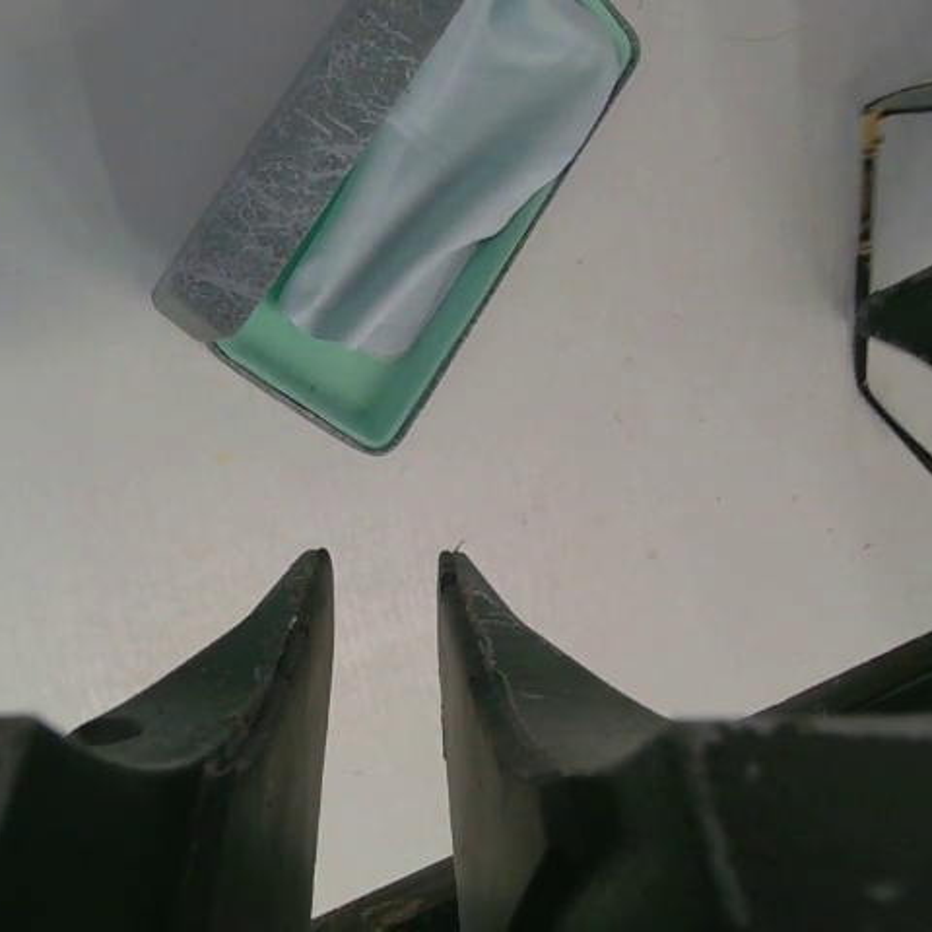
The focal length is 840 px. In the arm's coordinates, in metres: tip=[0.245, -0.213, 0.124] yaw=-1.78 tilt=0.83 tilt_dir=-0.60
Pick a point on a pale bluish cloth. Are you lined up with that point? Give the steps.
Pale bluish cloth: pixel (494, 117)
Spot straight below the gripper: (240, 481)
Offset right in the picture ≈ 0.086 m
Offset up in the picture ≈ 0.115 m
Picture right, in the arm's axes = (cos(yaw), sin(yaw)) = (cos(-1.78), sin(-1.78)) = (-0.208, -0.978)
Picture up, in the arm's axes = (-sin(yaw), cos(yaw)) = (0.978, -0.208)
Move = offset right × picture right + offset up × picture up = 0.086 × (-0.208, -0.978) + 0.115 × (0.978, -0.208) = (0.095, -0.108) m
New position = tip + move = (0.245, -0.213) + (0.095, -0.108) = (0.340, -0.321) m
Length of the move = √(0.095² + (-0.108)²) = 0.144 m
Lined up (within 0.02 m)? 0.144 ≥ 0.02, so no
